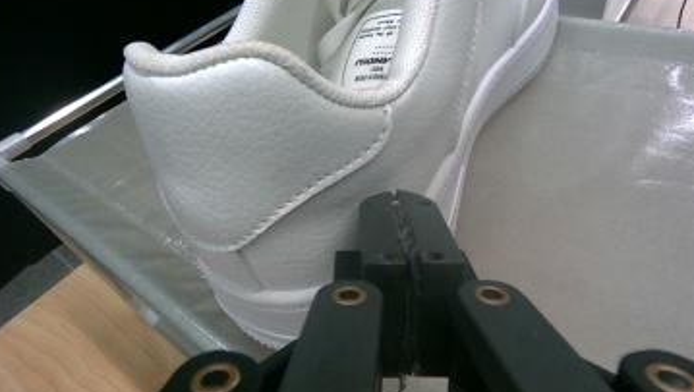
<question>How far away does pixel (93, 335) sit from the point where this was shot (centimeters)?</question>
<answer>38.7 centimeters.</answer>
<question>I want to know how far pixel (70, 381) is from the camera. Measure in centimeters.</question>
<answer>35.8 centimeters.</answer>
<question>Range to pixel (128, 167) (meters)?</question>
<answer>0.237 meters.</answer>
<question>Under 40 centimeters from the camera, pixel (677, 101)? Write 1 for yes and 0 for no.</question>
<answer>1</answer>
